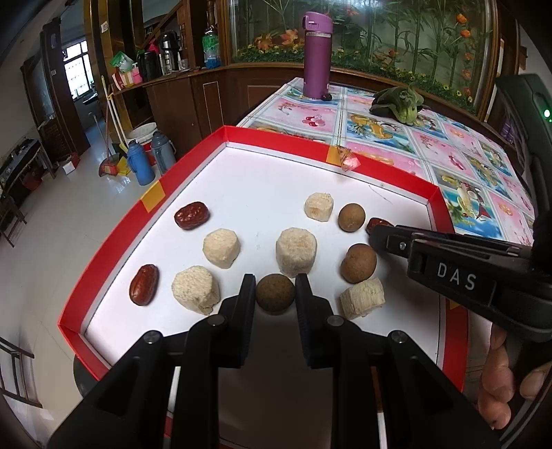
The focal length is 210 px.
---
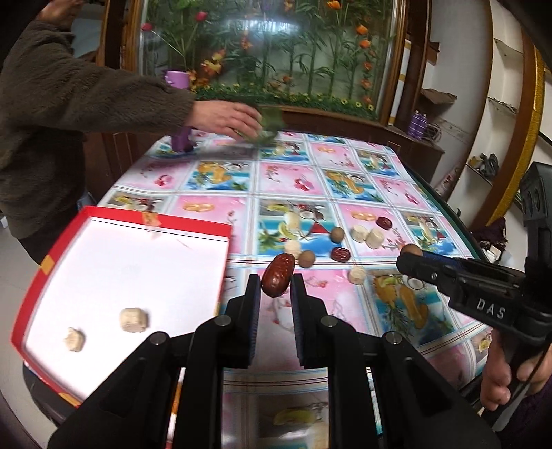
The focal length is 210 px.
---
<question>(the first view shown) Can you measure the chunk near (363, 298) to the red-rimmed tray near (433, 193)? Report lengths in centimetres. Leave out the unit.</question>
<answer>16.6</answer>
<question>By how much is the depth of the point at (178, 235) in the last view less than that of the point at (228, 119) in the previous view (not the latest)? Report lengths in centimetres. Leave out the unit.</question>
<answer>106.8</answer>
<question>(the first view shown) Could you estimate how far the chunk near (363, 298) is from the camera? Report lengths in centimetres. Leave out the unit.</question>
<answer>10.5</answer>
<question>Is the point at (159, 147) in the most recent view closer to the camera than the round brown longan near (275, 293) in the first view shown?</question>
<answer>no</answer>
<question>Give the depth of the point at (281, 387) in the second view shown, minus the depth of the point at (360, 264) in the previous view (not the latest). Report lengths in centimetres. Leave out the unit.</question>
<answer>2.7</answer>
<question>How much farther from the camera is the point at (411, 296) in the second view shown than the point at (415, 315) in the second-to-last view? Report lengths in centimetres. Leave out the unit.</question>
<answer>11.6</answer>
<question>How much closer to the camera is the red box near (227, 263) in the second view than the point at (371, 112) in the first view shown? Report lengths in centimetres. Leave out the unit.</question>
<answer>12.4</answer>
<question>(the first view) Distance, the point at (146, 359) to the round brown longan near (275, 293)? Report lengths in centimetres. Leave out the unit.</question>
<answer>6.9</answer>
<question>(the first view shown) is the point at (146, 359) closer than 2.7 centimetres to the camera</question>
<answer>no</answer>
